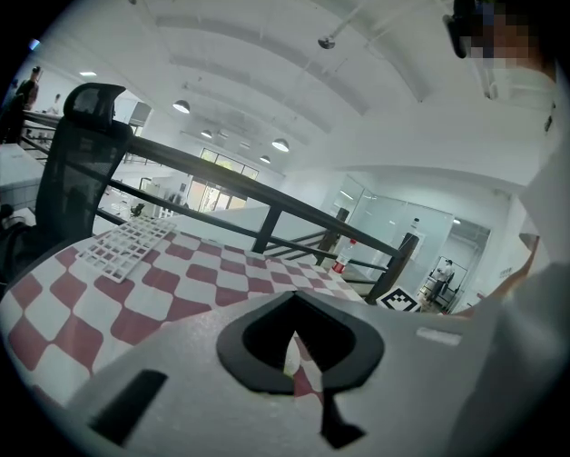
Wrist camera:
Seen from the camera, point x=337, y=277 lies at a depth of 74.0 centimetres.
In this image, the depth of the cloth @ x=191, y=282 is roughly 31.2 centimetres.
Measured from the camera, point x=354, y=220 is 427.6 centimetres away.
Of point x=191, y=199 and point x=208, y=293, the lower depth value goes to point x=208, y=293.
